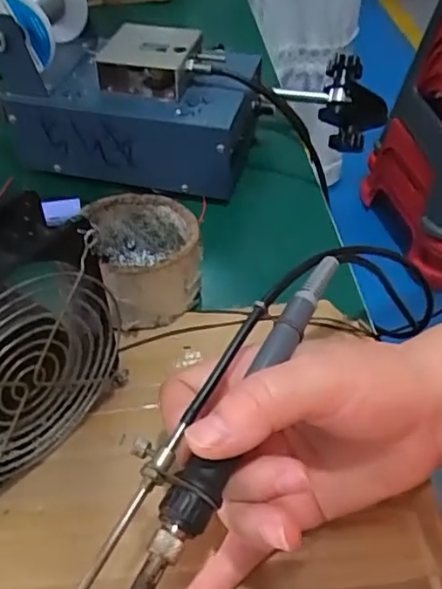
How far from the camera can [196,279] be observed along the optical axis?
39.3 cm

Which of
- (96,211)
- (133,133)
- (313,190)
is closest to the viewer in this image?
(96,211)

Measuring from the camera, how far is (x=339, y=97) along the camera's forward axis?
1.641 feet

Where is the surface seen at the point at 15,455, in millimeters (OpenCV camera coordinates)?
(-102, 79, 294)

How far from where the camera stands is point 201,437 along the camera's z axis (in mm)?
231

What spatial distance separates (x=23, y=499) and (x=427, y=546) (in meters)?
0.200

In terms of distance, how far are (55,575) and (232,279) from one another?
29.7 cm

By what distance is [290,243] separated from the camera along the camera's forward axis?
0.522m

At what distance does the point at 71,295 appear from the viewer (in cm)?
27.2

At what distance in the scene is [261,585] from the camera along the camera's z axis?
277 mm

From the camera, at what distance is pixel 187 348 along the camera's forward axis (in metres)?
0.367

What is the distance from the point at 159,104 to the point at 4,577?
325 mm

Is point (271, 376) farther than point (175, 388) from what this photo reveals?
No

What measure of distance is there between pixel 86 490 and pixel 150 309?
115 mm

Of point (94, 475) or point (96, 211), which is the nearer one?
point (94, 475)

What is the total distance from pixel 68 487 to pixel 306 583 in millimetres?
125

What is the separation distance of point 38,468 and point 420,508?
0.196m

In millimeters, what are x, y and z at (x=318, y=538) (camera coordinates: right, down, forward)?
(47, 118, 295)

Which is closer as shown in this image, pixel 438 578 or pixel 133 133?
pixel 438 578

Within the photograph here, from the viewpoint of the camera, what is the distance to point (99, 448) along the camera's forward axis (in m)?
0.323

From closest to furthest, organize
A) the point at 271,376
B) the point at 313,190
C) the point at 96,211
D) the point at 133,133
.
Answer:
the point at 271,376, the point at 96,211, the point at 133,133, the point at 313,190

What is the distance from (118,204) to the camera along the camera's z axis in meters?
0.405

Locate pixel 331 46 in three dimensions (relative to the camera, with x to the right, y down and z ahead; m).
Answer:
(0.224, -0.503, 1.227)
